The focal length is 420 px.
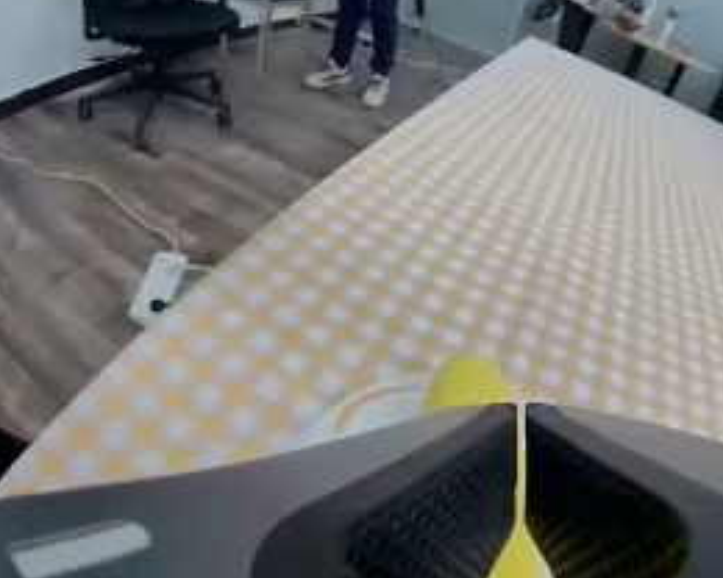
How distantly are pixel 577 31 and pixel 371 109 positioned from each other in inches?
64.85

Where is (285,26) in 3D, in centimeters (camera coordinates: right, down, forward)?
(-61.7, -169.4, 257.8)

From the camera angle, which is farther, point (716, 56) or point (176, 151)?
point (716, 56)

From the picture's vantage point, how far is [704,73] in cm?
231.5

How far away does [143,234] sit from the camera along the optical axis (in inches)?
50.57

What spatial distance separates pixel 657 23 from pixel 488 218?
3.57 meters

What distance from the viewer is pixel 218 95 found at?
183.0 centimetres

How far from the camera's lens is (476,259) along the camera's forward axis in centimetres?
29.5

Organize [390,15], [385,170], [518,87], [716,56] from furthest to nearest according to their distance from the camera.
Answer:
[716,56] → [390,15] → [518,87] → [385,170]

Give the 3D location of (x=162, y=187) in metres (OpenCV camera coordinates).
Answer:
(-0.679, -0.309, 1.433)

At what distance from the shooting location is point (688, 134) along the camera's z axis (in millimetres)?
598

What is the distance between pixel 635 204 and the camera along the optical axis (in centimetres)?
38.1

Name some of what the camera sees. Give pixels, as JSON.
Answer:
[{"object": "corn cob", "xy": [468, 384]}]

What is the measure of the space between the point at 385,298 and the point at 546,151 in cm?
30.0

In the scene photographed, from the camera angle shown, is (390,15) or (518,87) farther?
(390,15)

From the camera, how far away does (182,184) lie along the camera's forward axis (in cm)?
145.6

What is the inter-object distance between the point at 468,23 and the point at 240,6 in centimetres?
200.2

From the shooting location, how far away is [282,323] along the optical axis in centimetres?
24.0
